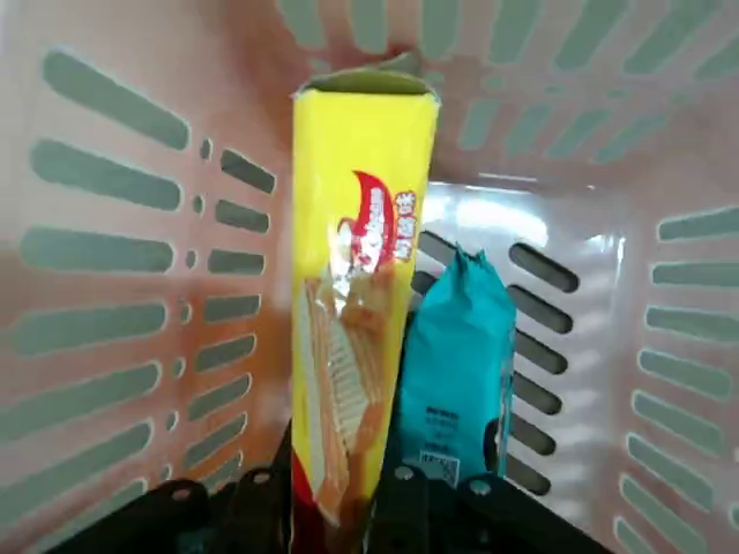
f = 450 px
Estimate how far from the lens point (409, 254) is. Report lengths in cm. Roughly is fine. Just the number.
10
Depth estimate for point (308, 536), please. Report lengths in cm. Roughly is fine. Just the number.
10
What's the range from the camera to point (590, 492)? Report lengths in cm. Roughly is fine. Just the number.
19
